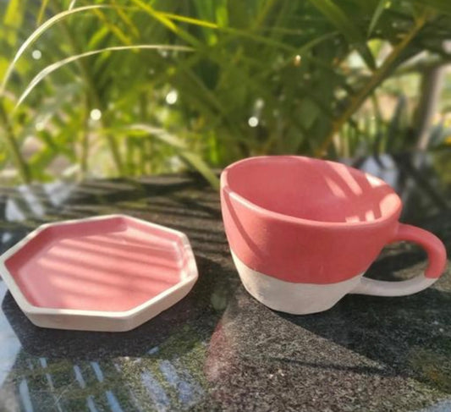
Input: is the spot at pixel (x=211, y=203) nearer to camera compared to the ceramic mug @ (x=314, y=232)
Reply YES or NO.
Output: NO
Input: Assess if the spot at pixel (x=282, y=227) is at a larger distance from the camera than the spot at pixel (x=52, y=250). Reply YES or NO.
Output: NO
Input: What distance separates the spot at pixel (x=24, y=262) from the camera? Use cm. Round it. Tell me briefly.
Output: Around 45 cm.
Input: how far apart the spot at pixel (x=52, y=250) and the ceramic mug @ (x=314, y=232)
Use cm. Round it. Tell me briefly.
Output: Best guess: 17 cm.
